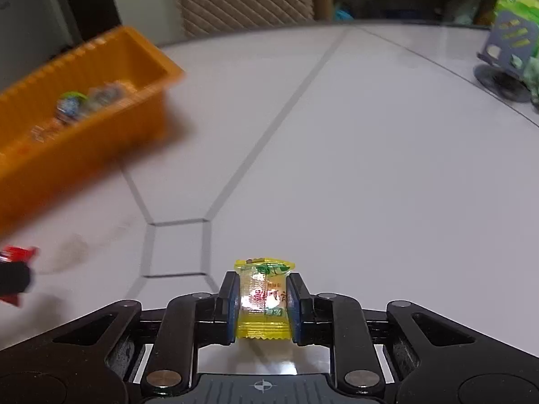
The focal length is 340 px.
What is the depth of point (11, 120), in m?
0.35
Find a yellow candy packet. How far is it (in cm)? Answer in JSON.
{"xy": [264, 299], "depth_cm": 13.4}
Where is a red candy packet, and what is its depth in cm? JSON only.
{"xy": [17, 252], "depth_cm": 16.2}
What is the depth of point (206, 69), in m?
0.40
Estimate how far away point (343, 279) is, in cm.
20.6
